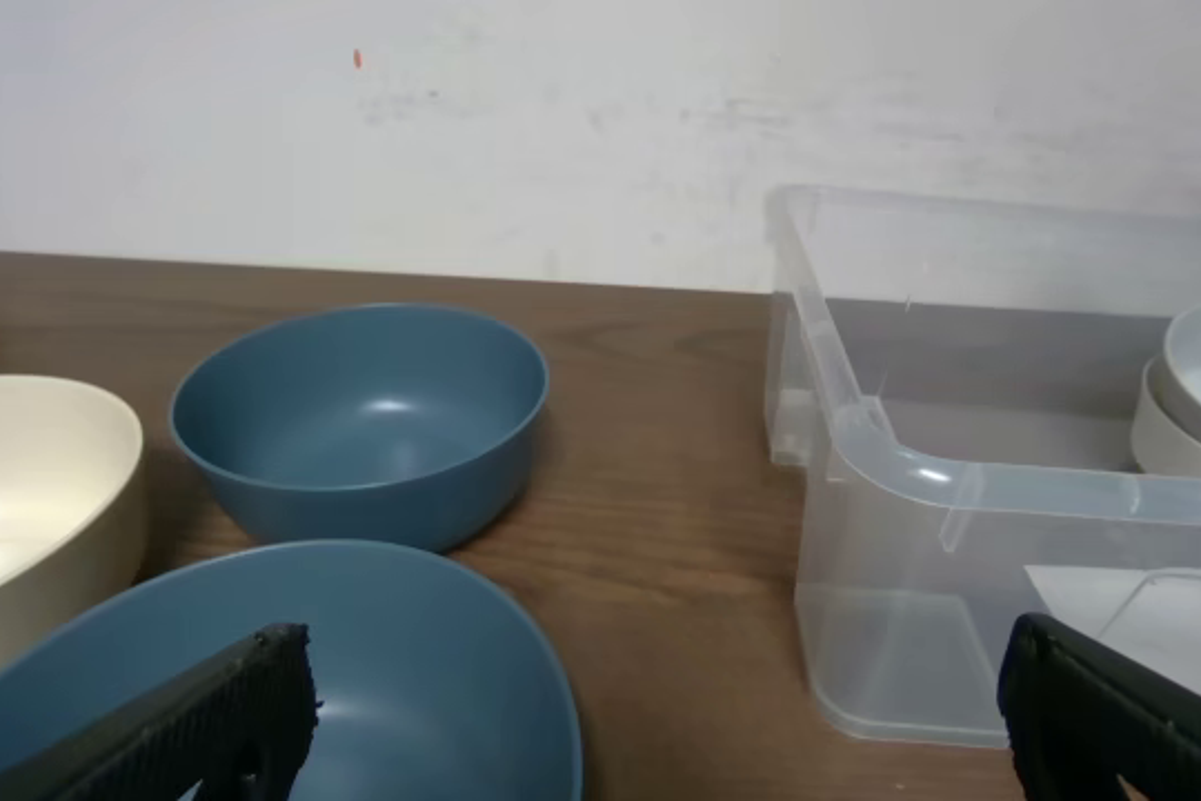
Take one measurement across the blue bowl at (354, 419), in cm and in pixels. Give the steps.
True size ≈ 15.4 cm
Edge pixels: (172, 416), (532, 431)
Size in the image = √((532 − 172)² + (431 − 416)²) = 360 px
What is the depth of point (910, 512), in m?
0.198
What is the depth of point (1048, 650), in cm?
8.1
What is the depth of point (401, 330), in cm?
40.2
